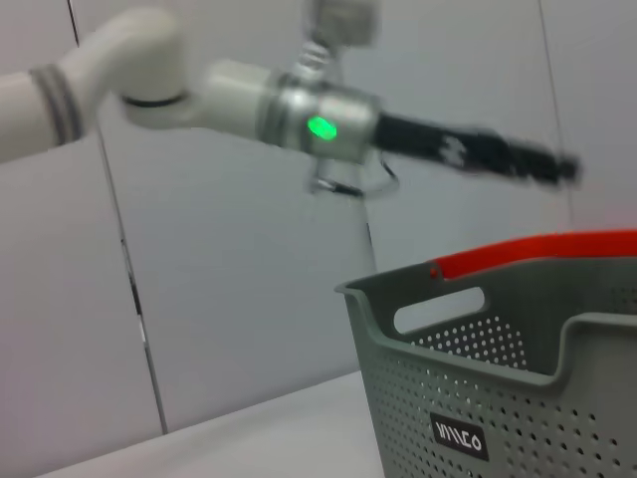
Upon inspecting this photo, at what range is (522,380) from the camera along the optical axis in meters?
0.324

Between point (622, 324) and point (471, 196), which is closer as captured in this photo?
point (622, 324)

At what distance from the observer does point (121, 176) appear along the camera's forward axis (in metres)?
0.847

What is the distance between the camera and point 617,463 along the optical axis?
0.960 feet

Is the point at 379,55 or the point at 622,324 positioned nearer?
the point at 622,324

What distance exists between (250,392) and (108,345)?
0.710 feet

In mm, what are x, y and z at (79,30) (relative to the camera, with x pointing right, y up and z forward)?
(-334, 287, 828)

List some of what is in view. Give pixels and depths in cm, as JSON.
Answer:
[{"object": "bin", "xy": [498, 398], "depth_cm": 35.3}]

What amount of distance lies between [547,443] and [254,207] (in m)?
0.643

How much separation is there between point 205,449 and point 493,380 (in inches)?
20.10

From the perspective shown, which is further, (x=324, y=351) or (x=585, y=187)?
(x=324, y=351)

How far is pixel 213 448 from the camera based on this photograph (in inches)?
29.87

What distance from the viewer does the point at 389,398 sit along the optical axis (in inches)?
19.10

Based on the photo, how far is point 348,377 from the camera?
0.945m

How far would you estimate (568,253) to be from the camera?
594 mm

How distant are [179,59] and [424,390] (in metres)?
0.359

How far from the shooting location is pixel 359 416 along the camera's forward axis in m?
0.768

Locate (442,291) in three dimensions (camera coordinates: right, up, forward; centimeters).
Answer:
(11.8, -5.0, 60.2)
